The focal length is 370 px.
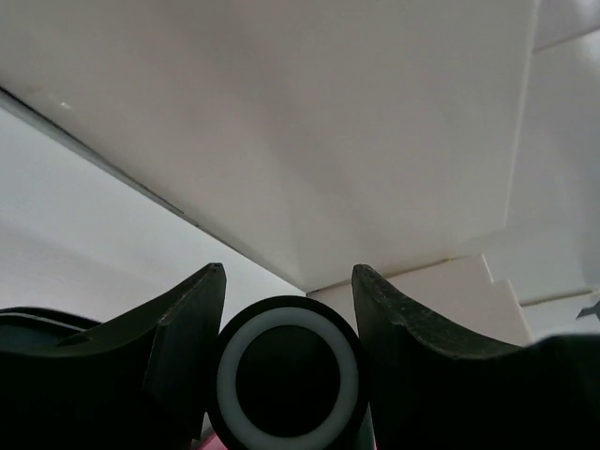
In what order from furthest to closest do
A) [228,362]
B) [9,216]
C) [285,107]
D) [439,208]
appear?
[439,208] → [285,107] → [9,216] → [228,362]

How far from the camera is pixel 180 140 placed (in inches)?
19.82

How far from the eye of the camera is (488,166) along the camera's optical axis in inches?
25.54

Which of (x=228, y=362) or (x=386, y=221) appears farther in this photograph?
(x=386, y=221)

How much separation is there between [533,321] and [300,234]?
1512mm

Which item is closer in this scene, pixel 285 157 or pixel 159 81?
pixel 159 81

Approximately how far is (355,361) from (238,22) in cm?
36.5

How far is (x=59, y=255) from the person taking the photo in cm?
41.5

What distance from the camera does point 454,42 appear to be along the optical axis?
0.420m

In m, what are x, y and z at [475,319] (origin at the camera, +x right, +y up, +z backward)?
(0.409, -0.210, -0.862)

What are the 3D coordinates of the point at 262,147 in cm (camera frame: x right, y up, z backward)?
(-5.9, 12.0, -53.2)

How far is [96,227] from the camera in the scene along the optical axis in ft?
1.539

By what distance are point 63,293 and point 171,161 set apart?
228mm

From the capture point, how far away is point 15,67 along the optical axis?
0.387m

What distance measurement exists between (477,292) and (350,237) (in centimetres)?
35.3

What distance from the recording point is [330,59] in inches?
16.32

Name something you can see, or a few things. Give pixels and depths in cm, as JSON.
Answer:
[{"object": "black caster wheel", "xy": [288, 375], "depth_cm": 11.3}]

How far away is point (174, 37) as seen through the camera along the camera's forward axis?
375 millimetres
